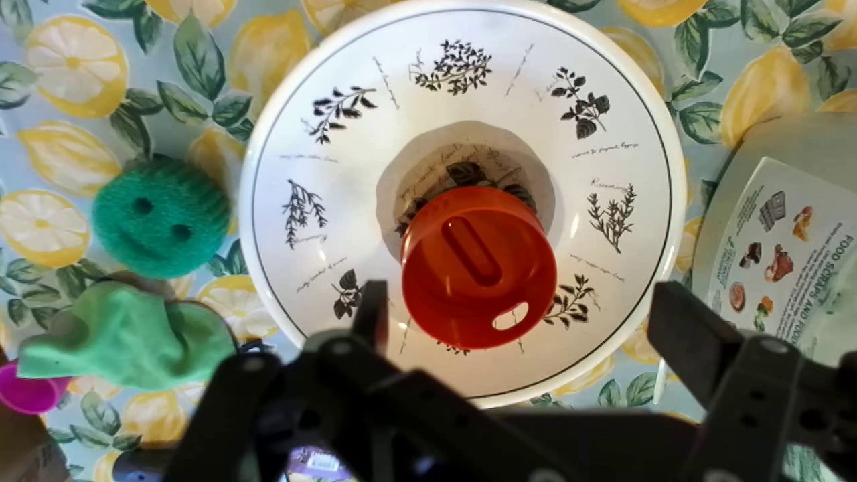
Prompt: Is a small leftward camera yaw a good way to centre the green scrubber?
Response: Yes

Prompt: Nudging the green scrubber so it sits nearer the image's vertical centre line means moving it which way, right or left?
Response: Right

